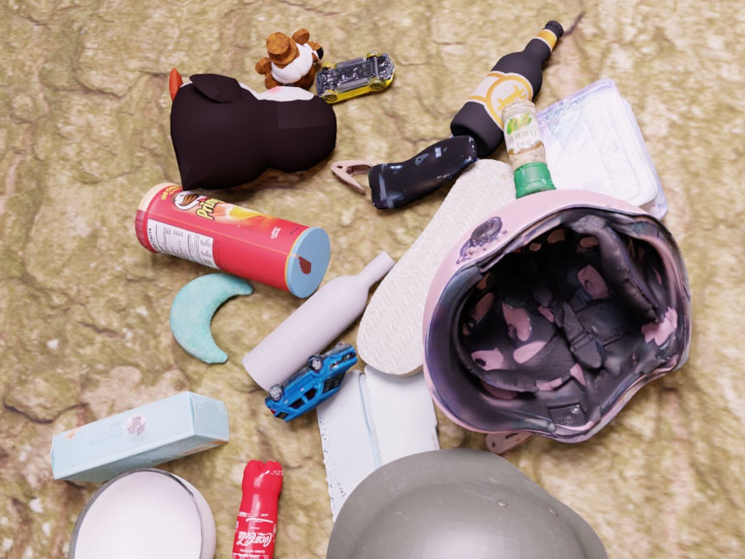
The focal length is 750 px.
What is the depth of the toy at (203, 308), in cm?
88.4
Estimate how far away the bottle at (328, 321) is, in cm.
83.3
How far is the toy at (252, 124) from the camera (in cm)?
88.2
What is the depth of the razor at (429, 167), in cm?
84.4
